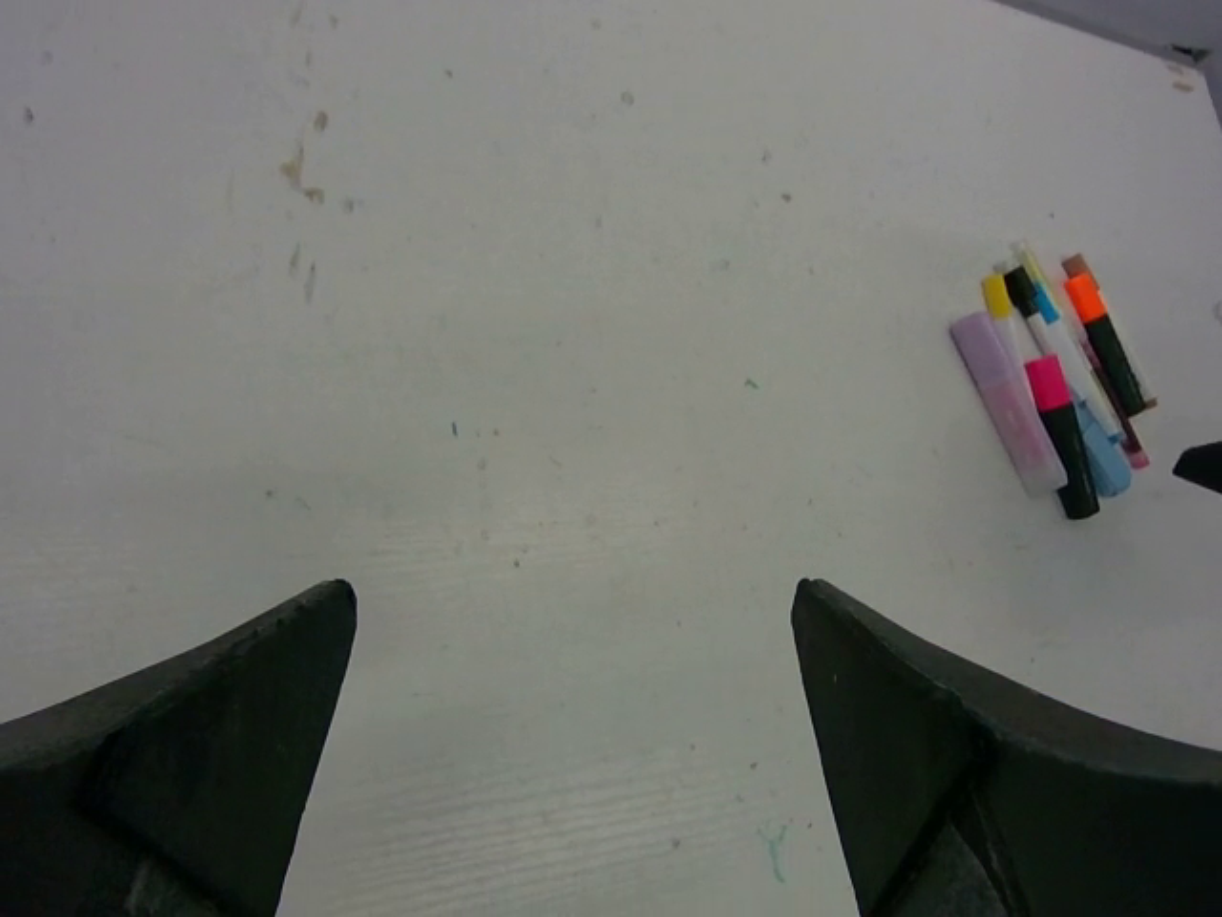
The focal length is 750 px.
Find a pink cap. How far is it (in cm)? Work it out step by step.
Position in the image: (1045, 377)
Edges: (1040, 360), (1055, 407)
Apparent span = sqrt((1055 - 1040)**2 + (407 - 360)**2) = 49 px
True span ~ 3.1 cm
Distance from the camera = focal length * true span / apparent span = 750 * 3.1 / 49 = 47.4 cm
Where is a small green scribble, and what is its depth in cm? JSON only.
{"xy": [774, 841], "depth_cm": 33.7}
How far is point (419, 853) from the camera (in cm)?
27.8
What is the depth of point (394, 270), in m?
0.33
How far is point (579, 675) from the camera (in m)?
0.32
